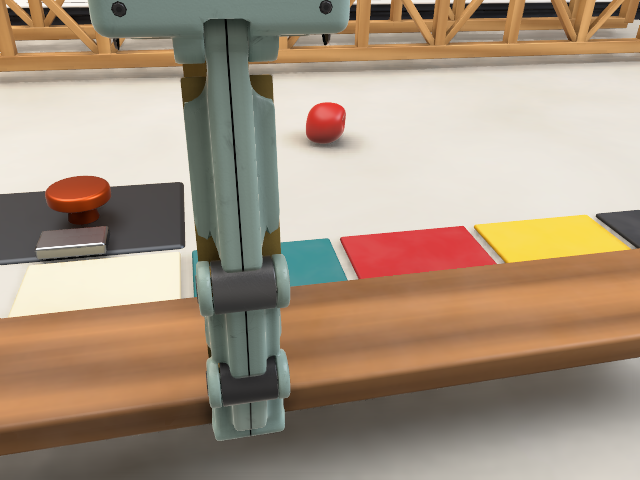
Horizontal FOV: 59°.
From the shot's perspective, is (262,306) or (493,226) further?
(493,226)

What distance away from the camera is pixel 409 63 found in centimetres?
117.4

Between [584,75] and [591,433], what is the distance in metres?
0.953

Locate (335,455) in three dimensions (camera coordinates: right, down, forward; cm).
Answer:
(0.9, 12.8, 33.7)

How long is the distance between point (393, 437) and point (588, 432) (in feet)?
0.404

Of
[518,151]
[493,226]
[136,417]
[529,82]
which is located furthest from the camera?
[529,82]

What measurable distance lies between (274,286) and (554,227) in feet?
1.456

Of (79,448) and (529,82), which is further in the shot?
(529,82)

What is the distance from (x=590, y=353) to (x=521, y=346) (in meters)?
0.042

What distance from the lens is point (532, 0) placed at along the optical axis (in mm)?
1805

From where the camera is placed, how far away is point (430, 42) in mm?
1118

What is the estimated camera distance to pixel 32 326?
317 millimetres

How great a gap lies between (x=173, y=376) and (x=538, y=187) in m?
0.522

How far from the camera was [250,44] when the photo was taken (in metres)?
0.184

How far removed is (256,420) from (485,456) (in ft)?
0.523

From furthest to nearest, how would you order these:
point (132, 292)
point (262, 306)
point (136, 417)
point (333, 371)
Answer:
point (132, 292) > point (333, 371) > point (136, 417) > point (262, 306)

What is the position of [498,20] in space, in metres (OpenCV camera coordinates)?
(0.436, -0.536, 1.388)

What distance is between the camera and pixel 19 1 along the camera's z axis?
61.71 inches

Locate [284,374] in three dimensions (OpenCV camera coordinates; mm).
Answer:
(-15, 56, 238)

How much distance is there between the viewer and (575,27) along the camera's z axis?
1178 mm

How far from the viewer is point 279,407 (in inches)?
10.45

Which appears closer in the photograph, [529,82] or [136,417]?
[136,417]

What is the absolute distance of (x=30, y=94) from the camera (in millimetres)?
934
